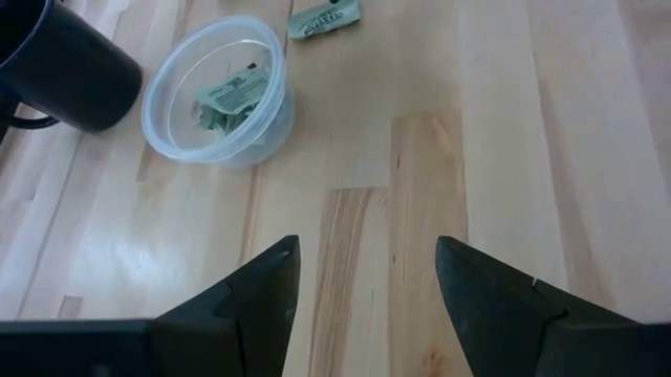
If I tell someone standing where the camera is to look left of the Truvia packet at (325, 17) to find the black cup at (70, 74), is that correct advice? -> yes
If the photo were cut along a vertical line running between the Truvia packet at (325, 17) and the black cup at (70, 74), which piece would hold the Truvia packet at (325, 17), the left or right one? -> right
